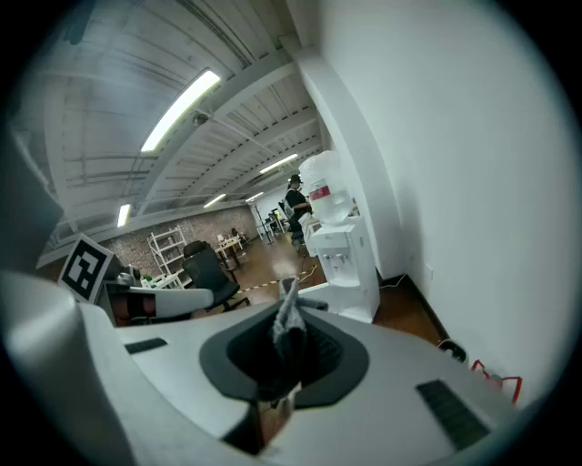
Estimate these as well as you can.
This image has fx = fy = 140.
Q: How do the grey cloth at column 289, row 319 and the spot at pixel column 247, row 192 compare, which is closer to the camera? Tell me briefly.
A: The grey cloth at column 289, row 319 is the nearer one.
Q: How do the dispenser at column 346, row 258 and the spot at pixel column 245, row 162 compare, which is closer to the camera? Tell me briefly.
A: The dispenser at column 346, row 258 is the nearer one.
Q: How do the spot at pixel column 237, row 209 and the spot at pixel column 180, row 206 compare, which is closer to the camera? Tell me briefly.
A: The spot at pixel column 180, row 206 is the nearer one.
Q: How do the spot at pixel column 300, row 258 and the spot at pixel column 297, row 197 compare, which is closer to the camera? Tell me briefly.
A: The spot at pixel column 297, row 197 is the nearer one.
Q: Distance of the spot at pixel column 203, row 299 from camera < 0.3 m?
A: yes
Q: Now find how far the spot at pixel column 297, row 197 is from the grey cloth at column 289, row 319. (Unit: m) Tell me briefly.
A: My estimate is 2.28 m.
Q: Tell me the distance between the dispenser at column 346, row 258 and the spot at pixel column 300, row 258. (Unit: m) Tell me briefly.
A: About 1.98 m, straight-line.
